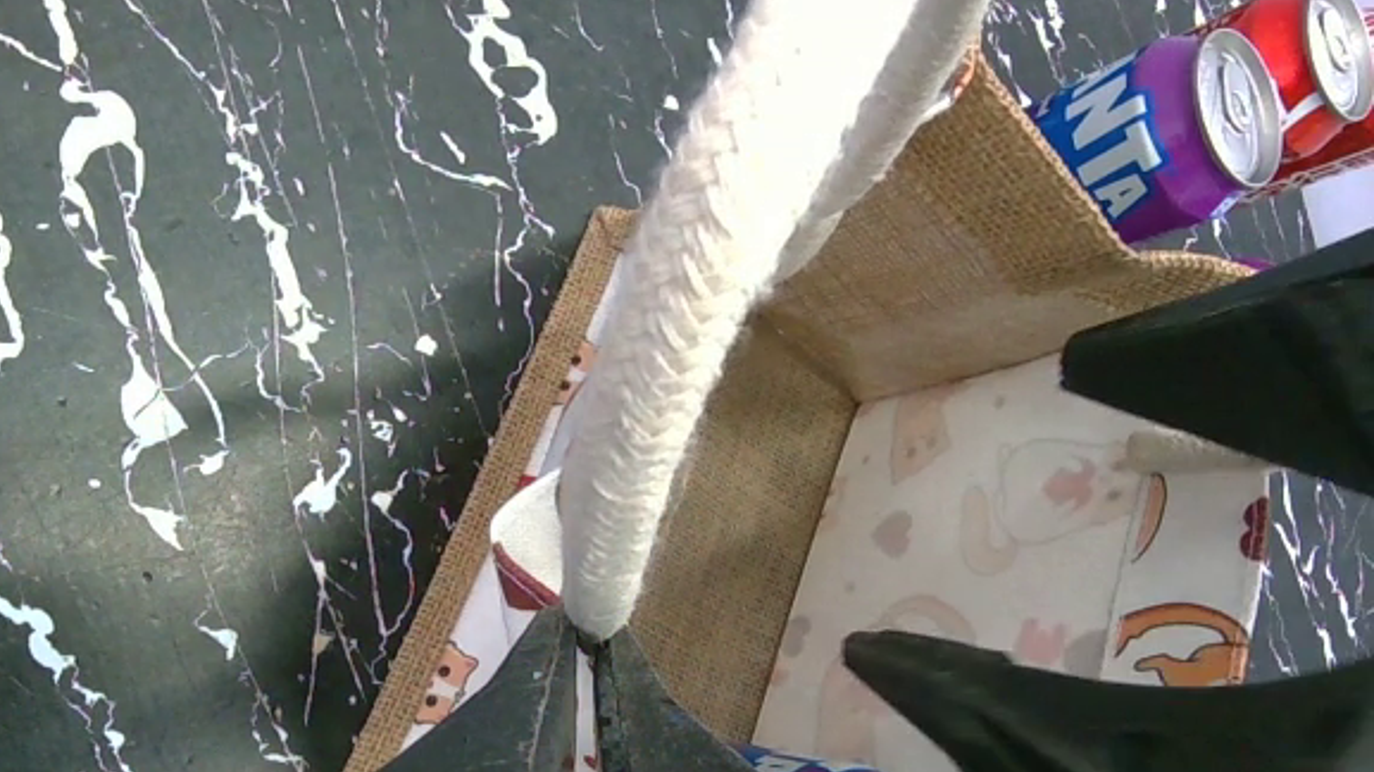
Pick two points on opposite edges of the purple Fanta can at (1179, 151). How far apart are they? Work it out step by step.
Physical size ≈ 6.1 cm
Edge pixels: (1131, 55), (1211, 215)
Size in pixels = sqrt((1211 - 1131)^2 + (215 - 55)^2) = 179 px
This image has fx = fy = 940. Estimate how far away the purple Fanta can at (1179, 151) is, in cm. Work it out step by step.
Distance from the camera = focal length * physical size / size in pixels = 940 * 6.1 / 179 = 32.0 cm
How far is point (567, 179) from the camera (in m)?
0.310
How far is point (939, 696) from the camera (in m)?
0.169
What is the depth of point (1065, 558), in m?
0.253
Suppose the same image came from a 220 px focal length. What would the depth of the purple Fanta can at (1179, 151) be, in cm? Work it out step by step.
Distance from the camera = focal length * physical size / size in pixels = 220 * 6.1 / 179 = 7.5 cm
